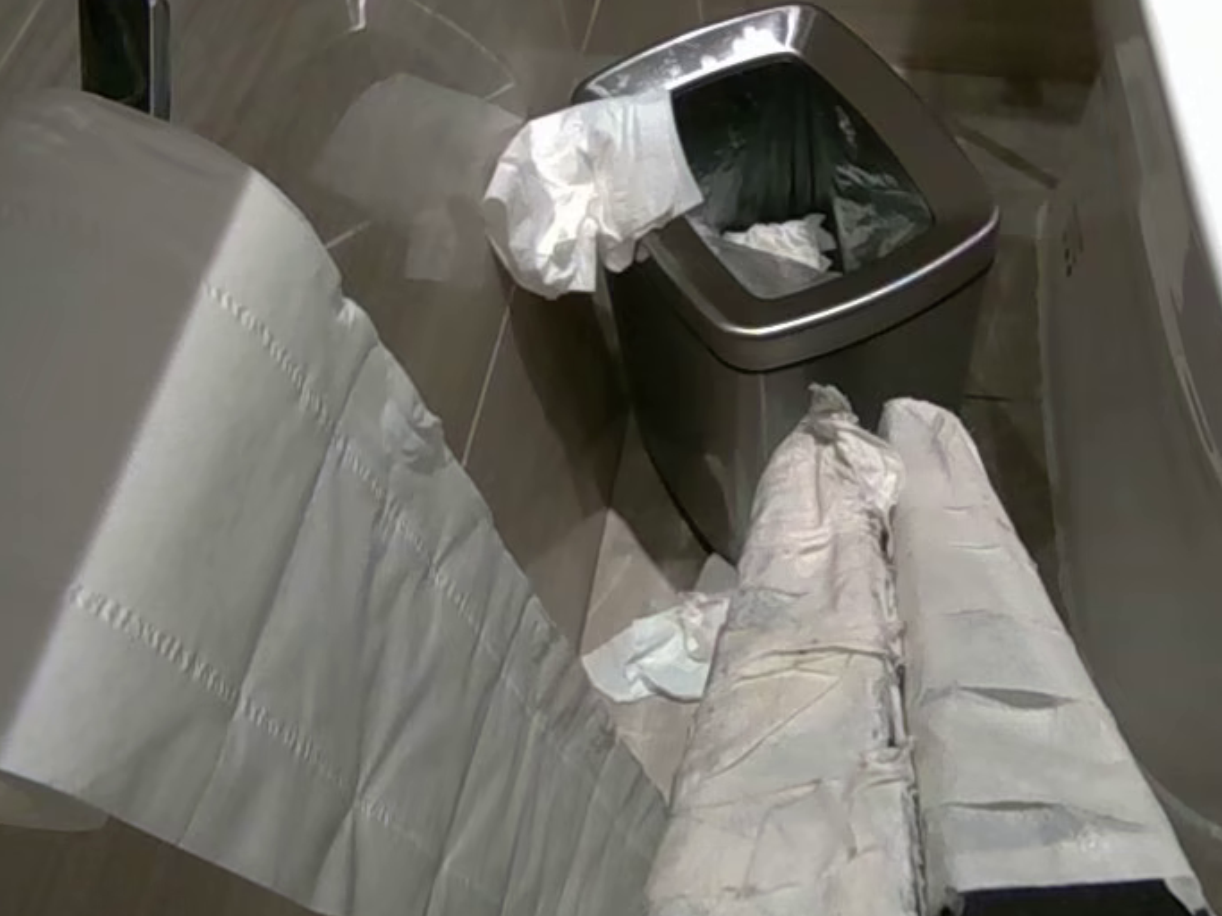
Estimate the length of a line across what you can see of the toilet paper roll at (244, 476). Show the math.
Real span ≈ 10.0 cm
Endpoints: (125, 820), (323, 249)
Apparent span = √((323 − 125)² + (820 − 249)²) = 604 px
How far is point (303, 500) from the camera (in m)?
0.21
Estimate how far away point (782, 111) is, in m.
0.69
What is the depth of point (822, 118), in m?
0.68
